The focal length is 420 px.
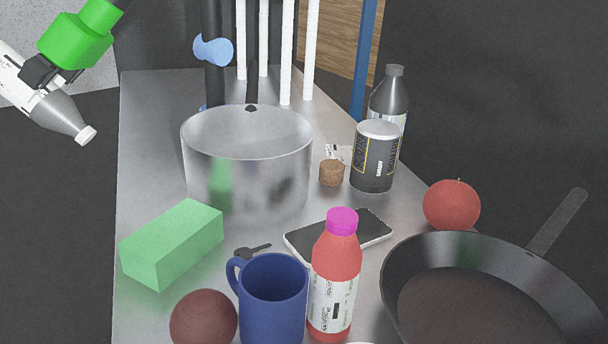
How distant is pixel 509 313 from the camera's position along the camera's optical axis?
489 mm

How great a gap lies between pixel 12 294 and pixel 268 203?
156.3cm

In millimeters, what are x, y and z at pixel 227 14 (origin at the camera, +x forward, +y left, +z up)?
(1192, 219, 451)

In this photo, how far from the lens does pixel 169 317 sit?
1.511ft

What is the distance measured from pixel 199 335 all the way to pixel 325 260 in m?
0.135

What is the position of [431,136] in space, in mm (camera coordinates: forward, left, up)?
(1217, -375, 104)

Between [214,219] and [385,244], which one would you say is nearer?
[214,219]

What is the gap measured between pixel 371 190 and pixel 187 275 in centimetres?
32.5

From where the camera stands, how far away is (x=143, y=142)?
0.809 metres

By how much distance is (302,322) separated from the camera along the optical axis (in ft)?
1.383

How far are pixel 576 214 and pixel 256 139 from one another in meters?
0.643

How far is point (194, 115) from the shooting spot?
0.656 metres

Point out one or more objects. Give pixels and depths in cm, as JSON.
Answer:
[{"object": "pot", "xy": [249, 180], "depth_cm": 55.8}, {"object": "can", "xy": [374, 156], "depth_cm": 65.8}, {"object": "cylinder", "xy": [331, 172], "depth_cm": 69.8}, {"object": "block", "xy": [171, 244], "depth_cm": 49.5}]

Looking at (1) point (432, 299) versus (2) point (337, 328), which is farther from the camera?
(1) point (432, 299)

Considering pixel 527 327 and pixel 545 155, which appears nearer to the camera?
pixel 527 327

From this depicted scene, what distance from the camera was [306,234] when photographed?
58.5 centimetres

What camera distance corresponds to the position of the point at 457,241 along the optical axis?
0.553 metres

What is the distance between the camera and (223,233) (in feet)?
1.881
